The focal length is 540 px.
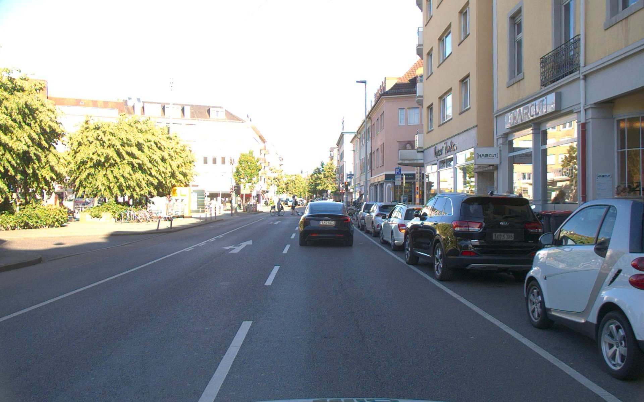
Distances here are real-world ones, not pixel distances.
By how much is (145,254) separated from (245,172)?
54514 millimetres

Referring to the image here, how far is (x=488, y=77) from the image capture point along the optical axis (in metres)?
23.0

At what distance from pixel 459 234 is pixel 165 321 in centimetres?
546

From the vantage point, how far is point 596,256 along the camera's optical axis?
5291 millimetres

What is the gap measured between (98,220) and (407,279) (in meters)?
28.4

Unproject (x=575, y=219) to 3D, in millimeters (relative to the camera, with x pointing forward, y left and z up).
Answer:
(5981, -2742, -229)

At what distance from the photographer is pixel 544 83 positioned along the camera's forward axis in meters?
16.1

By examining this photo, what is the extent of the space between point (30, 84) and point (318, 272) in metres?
23.3

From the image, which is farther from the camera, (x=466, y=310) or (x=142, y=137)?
(x=142, y=137)

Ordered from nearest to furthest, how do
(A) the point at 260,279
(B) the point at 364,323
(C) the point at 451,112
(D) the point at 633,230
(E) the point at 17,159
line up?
1. (D) the point at 633,230
2. (B) the point at 364,323
3. (A) the point at 260,279
4. (E) the point at 17,159
5. (C) the point at 451,112

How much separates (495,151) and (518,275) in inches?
398

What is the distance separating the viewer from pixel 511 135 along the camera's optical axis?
19.8 metres

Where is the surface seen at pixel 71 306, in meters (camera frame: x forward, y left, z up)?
(7.96, 3.76, -1.52)

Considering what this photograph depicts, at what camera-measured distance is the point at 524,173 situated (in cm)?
1865

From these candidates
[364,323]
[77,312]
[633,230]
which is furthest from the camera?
[77,312]

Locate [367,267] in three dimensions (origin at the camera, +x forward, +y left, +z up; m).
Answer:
(12.71, -0.93, -1.56)

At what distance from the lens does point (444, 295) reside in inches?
352

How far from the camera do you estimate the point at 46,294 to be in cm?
910

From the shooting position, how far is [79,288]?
9595 mm

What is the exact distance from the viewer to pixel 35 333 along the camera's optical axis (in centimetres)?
634

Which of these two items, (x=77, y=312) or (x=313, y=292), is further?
(x=313, y=292)

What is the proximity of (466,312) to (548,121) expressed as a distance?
10.9 m

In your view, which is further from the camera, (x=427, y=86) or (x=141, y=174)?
(x=141, y=174)
